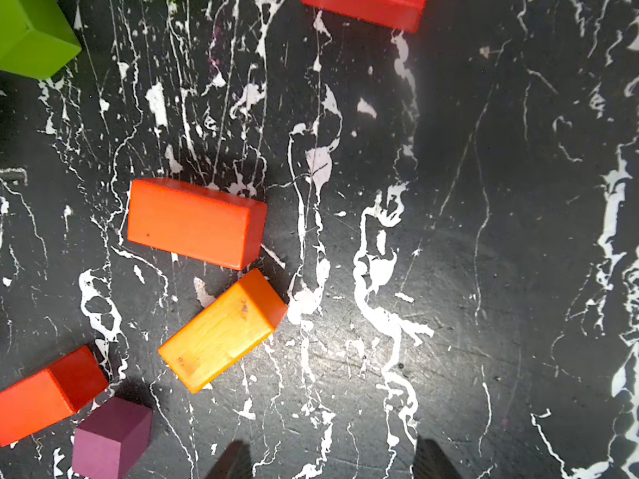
The orange brick at (223, 329) lies at a distance from the purple cube at (111, 443) of about 4 inches.
The purple cube at (111, 443) is at a depth of 8 inches.
To fit around the orange brick at (223, 329), the fingers should spread 1 inch.
